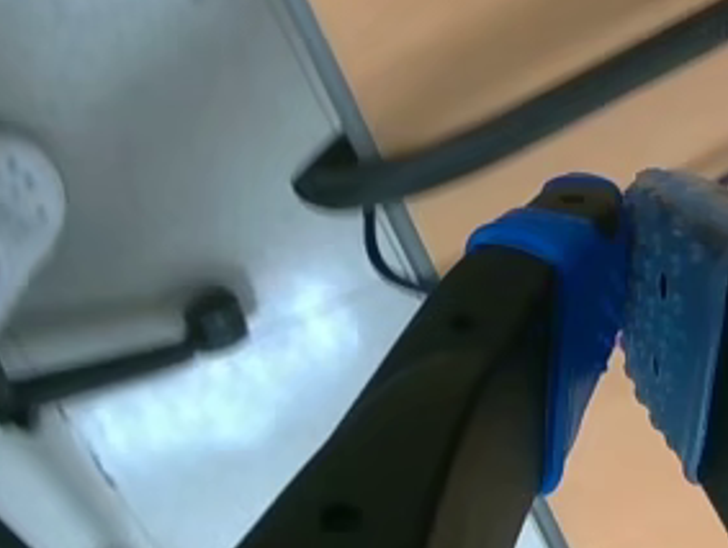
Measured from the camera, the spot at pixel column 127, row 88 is 109.0 cm away.
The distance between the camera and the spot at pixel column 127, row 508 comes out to 133.2 cm.
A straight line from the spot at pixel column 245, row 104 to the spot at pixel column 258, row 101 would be 1.4 cm long.
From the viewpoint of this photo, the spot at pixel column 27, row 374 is 125.4 cm away.
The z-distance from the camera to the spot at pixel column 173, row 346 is 116.8 cm.
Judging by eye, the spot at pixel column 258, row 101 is 108.2 cm from the camera.
